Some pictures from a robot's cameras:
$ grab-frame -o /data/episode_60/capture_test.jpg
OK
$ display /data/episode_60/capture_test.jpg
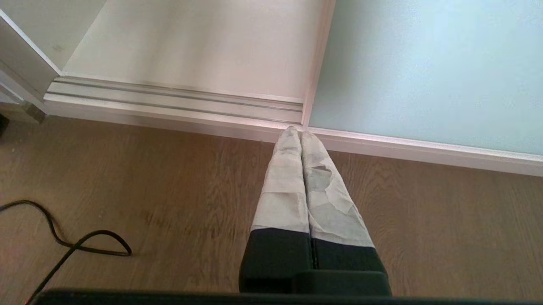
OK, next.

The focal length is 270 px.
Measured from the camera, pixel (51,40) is 72.9 centimeters away.
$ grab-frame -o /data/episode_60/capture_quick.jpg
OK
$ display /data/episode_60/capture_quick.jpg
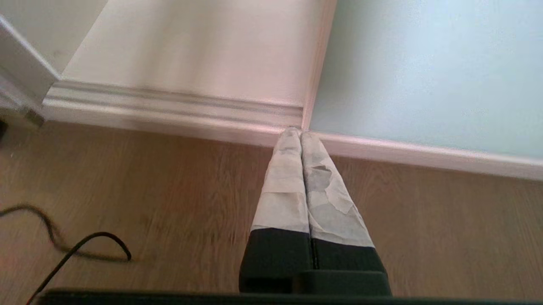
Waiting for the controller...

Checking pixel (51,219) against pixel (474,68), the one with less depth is pixel (474,68).
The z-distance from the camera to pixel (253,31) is 85.4 centimeters.
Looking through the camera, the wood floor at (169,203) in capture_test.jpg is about 68.9 centimeters away.
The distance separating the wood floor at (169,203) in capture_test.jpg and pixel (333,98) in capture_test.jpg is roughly 47.7 centimeters.
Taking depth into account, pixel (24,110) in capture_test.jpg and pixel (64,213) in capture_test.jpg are 32.4 centimeters apart.
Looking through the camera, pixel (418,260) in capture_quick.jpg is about 65.1 centimeters away.
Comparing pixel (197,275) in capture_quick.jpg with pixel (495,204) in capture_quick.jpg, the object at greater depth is pixel (495,204) in capture_quick.jpg.
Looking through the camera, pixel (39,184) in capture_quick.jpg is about 70.1 centimeters away.
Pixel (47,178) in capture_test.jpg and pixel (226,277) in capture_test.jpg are 54.4 centimeters apart.
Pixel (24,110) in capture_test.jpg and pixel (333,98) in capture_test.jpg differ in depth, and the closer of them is pixel (333,98) in capture_test.jpg.
